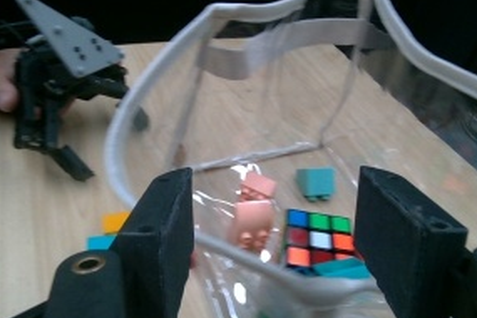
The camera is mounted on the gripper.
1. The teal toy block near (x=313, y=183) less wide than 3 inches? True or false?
true
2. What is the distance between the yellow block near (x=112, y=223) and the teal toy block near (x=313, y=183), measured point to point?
about 8.0 inches
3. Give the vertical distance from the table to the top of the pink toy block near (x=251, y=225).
about 2.0 inches
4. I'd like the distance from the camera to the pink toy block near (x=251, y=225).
about 12.5 inches
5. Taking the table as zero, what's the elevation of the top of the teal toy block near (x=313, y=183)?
about 1.2 inches
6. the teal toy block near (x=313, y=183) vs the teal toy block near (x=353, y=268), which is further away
the teal toy block near (x=313, y=183)
